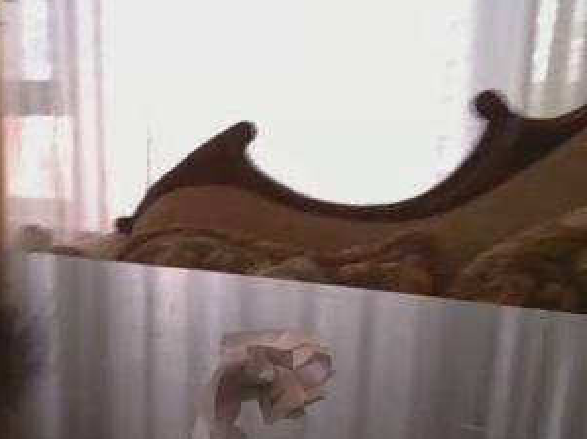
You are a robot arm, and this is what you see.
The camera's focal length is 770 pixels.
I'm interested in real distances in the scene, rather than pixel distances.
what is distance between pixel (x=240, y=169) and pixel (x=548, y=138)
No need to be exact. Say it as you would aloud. sixty-eight centimetres
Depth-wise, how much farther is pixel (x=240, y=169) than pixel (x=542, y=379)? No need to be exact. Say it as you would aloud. one hundred forty-nine centimetres
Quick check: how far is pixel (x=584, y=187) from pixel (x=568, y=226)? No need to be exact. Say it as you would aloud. eighteen centimetres
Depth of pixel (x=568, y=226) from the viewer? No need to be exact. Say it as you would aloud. one hundred fifty-two centimetres
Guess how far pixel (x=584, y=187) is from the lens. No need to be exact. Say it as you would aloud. one hundred sixty-seven centimetres
